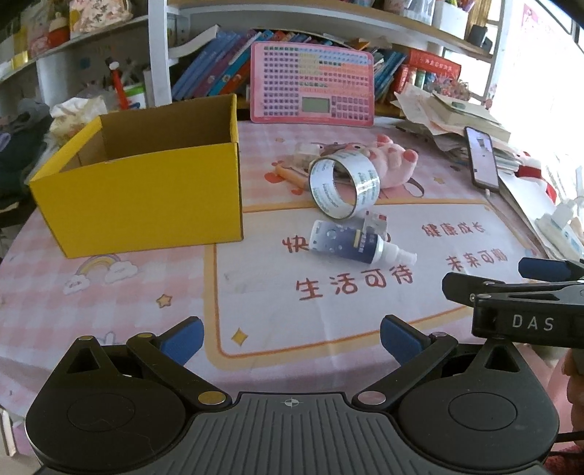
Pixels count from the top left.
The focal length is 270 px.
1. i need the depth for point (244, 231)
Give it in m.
0.319
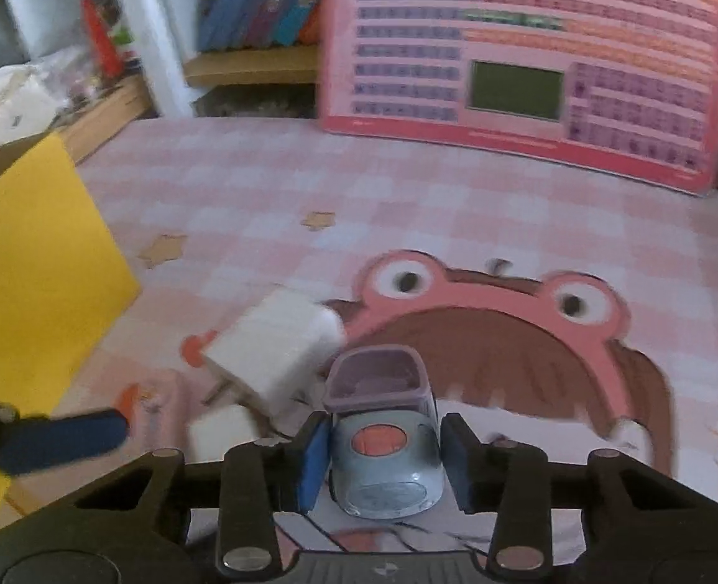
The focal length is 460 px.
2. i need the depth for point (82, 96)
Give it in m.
0.473
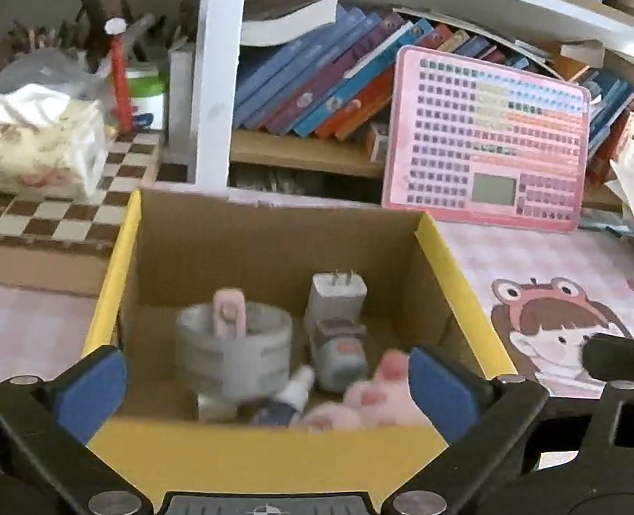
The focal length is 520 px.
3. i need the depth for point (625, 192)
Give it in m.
0.680
